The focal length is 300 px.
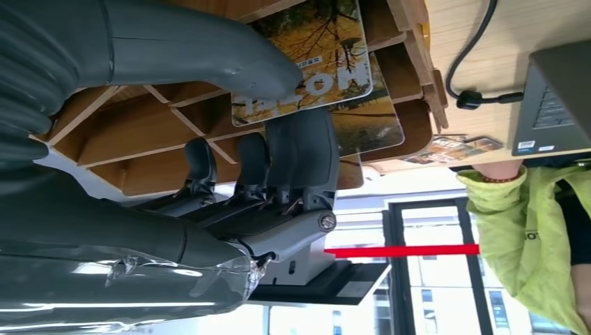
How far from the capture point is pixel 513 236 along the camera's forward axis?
0.74 meters

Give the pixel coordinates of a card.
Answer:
(317, 60)
